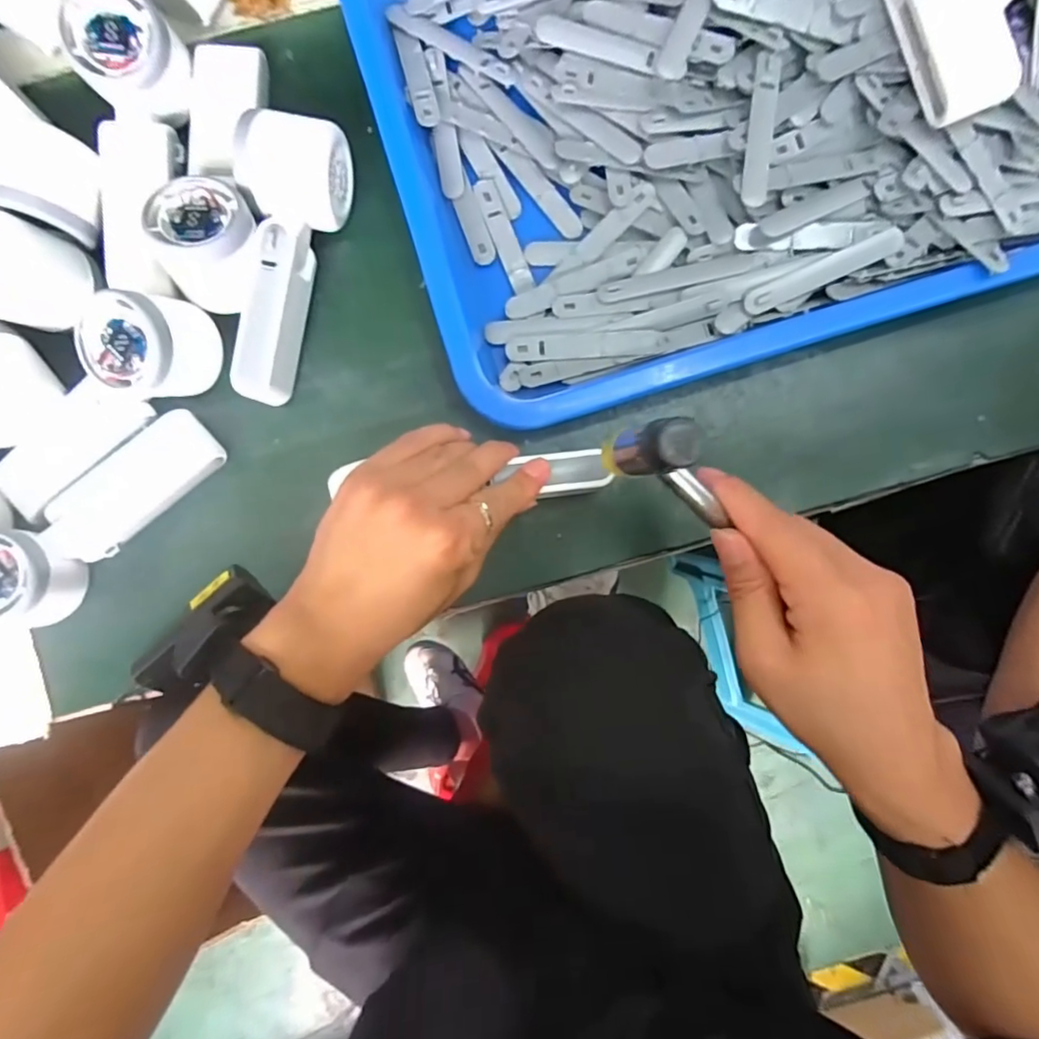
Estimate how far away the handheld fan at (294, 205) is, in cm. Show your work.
Edges: (290, 112), (283, 406)
True size: about 17.7 cm
Size in the image = sqrt((290 - 283)^2 + (406 - 112)^2) = 294 px
Focal length: about 560 px
Depth = focal length * true size / size in the image = 560 * 17.7 / 294 = 33.7 cm
